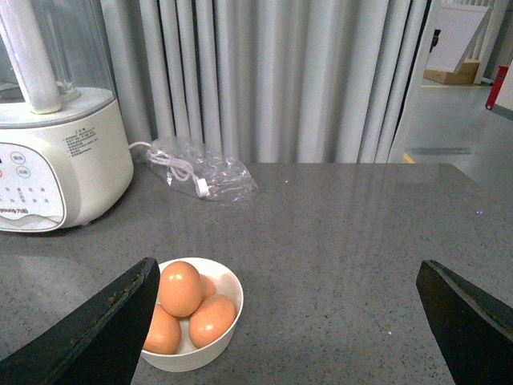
how far do I still have to push forward to be even with the bowl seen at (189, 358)
Options: 0.050 m | 0.087 m | 0.029 m
0.087 m

how much to nudge the hand left or right for the bowl
Options: left 0.065 m | right 0.065 m
left 0.065 m

